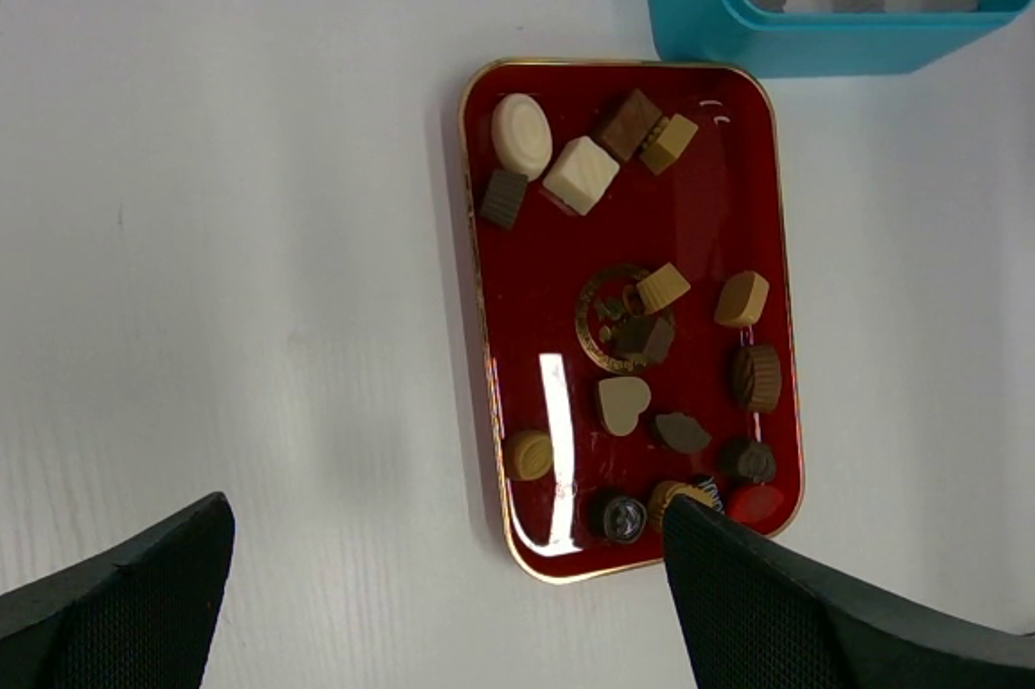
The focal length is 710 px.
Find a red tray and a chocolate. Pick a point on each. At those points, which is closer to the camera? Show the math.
Red tray: at (709, 218), depth ≈ 36.0 cm
Chocolate: at (503, 200), depth ≈ 31.7 cm
Depths: 31.7 < 36.0
Answer: chocolate
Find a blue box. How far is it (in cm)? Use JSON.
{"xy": [730, 29], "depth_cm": 31.4}
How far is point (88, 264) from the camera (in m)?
0.282
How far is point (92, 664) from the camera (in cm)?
9.2
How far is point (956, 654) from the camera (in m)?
0.068
